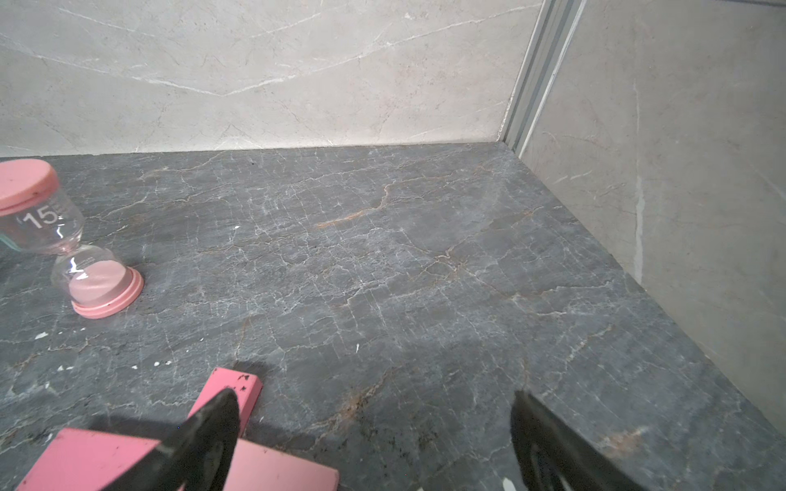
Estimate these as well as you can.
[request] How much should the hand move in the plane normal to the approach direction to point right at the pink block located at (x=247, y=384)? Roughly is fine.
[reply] 79mm to the left; 54mm down
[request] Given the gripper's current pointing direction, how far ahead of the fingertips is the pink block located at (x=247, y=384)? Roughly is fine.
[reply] Approximately 49mm
